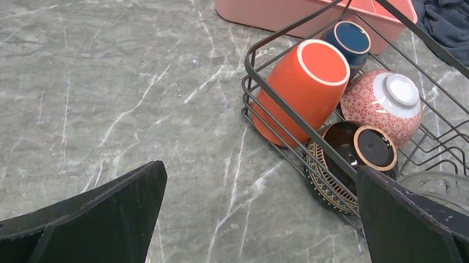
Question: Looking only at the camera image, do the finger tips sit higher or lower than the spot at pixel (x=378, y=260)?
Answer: higher

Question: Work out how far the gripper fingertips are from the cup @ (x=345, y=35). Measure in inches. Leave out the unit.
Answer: 11.6

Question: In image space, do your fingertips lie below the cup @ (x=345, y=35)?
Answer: yes

